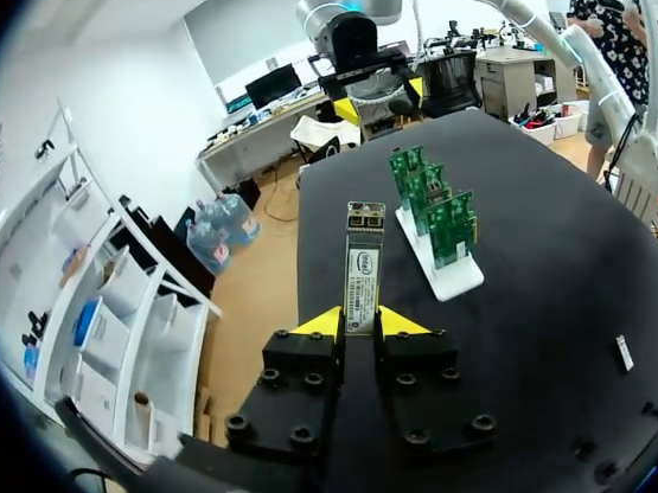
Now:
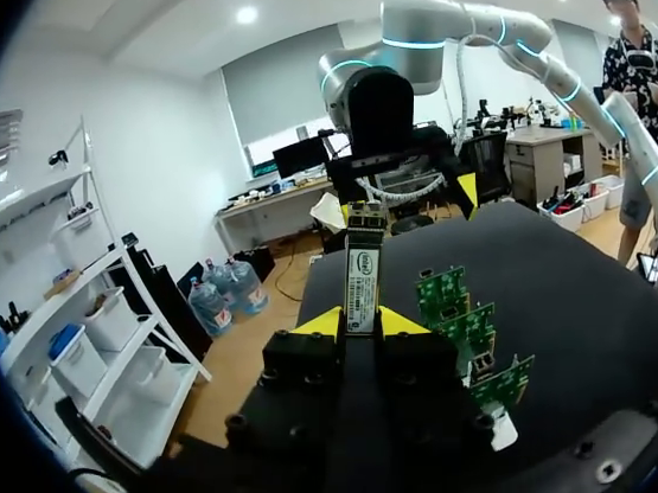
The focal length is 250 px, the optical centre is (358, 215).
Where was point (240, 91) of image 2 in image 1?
[205, 35]
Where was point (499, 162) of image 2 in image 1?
[470, 79]
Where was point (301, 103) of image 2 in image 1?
[268, 36]
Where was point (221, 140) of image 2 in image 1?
[192, 85]
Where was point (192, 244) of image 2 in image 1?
[180, 190]
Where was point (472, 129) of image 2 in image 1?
[442, 48]
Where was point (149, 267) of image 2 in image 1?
[146, 222]
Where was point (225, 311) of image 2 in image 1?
[222, 245]
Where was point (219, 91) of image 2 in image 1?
[185, 39]
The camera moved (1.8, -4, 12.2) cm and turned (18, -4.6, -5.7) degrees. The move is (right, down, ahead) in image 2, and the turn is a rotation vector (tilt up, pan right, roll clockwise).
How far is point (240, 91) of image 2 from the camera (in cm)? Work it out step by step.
Same point in image 1: (205, 35)
Lens distortion: too large to triangulate
Depth ≈ 281.6 cm
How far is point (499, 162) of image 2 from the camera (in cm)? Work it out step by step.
Same point in image 1: (470, 79)
Lens distortion: too large to triangulate
Depth ≈ 179.5 cm
